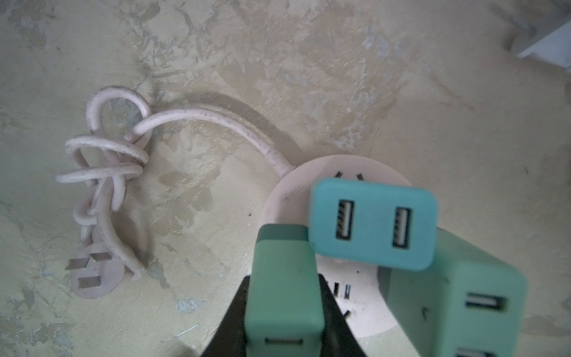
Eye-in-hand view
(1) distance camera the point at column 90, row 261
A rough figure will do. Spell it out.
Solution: Fourteen centimetres.
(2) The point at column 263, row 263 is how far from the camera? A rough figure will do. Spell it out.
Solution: Eight centimetres.
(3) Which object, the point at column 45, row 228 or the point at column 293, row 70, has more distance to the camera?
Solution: The point at column 45, row 228.
